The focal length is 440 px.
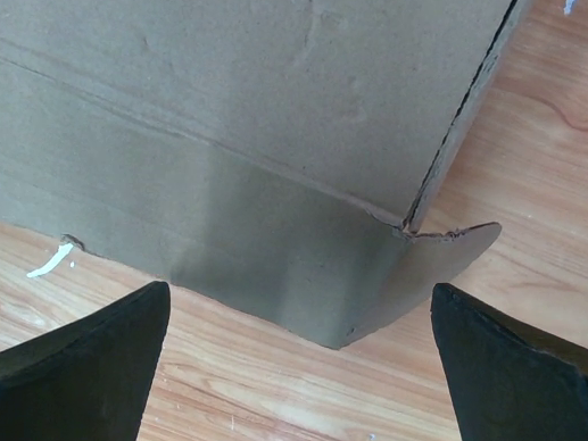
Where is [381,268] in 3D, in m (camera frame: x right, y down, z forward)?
(0.026, 0.014, 0.130)

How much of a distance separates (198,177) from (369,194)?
49 mm

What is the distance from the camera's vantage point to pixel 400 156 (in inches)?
4.67

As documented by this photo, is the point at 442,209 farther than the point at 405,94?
Yes

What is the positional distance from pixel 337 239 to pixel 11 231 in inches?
6.77

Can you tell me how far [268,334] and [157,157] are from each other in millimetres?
113

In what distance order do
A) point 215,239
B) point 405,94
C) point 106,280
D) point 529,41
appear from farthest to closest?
point 106,280 > point 529,41 > point 215,239 > point 405,94

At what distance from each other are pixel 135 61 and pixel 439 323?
0.12m

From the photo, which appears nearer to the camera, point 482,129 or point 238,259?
point 238,259

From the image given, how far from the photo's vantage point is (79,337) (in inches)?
3.85

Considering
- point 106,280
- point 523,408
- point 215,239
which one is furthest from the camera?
point 106,280

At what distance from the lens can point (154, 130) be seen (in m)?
0.13

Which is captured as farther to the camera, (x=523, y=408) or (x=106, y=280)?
(x=106, y=280)

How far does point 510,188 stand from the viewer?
177mm

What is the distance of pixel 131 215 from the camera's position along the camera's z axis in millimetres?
139

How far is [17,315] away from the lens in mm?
229

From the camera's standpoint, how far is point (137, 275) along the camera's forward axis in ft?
0.69

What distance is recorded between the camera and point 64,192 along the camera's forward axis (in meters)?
0.14

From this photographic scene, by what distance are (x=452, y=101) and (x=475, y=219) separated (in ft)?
0.28

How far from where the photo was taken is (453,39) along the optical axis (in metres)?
0.11

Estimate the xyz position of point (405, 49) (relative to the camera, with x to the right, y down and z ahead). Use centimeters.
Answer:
(2.8, -4.3, 11.1)

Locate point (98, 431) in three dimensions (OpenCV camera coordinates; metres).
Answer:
(-0.045, 0.049, 0.101)

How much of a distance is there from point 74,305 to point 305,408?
128 mm
